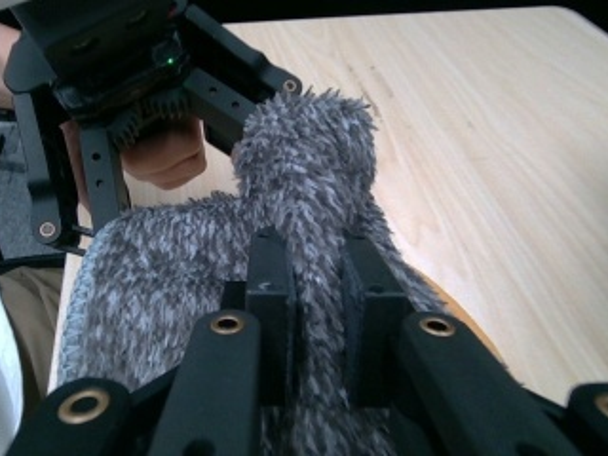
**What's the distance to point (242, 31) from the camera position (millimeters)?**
The depth is 472 millimeters.

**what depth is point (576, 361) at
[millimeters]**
The camera is 252 millimeters from point (576, 361).

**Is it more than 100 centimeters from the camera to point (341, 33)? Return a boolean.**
false

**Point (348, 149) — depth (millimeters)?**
Approximately 101 millimeters.

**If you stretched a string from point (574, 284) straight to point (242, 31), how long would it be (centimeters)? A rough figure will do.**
That's roughly 41 centimeters.

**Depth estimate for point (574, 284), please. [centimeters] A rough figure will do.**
It's about 29 centimeters away.

